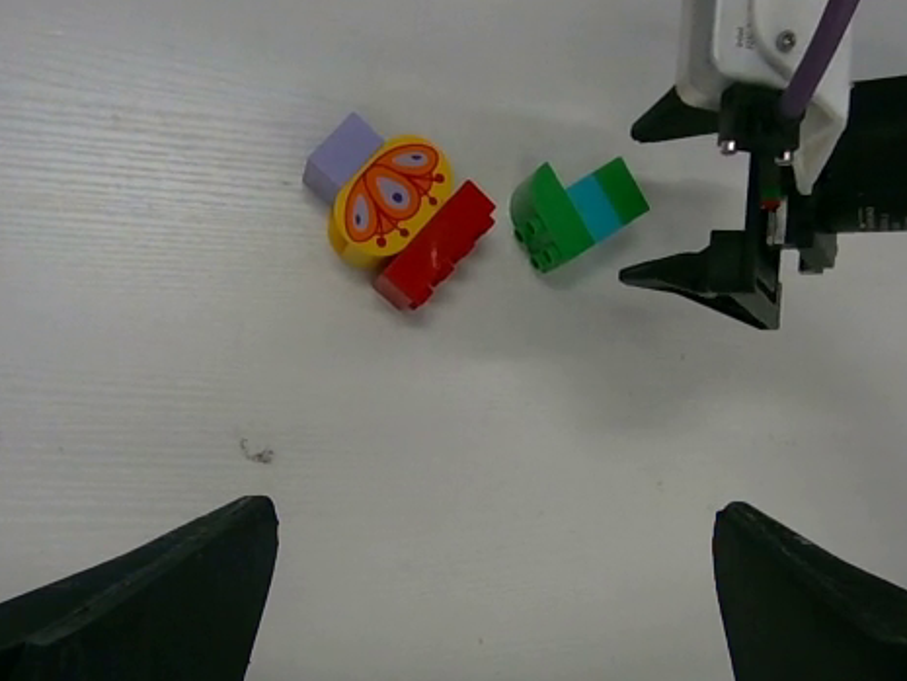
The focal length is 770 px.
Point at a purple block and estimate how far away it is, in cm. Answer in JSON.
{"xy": [350, 147], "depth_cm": 33.9}
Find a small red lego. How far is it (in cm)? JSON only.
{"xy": [461, 221], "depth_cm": 35.7}
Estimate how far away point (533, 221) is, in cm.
37.4
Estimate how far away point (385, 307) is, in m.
0.375
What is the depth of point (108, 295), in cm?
33.4
